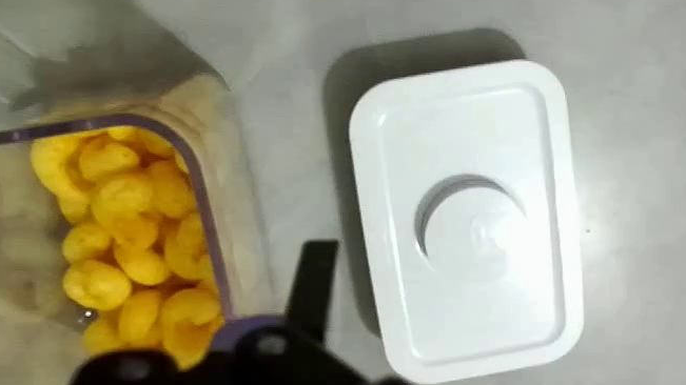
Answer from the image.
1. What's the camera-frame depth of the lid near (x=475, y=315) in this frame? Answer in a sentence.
The lid near (x=475, y=315) lies at roughly 423 mm from the camera.
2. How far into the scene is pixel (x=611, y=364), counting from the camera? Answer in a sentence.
From where the picture was taken, pixel (x=611, y=364) is about 434 mm away.
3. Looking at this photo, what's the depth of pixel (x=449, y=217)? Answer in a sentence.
From the viewpoint of this photo, pixel (x=449, y=217) is 404 mm away.
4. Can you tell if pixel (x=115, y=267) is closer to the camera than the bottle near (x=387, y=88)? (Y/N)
This image doesn't seem to have a bottle in it.
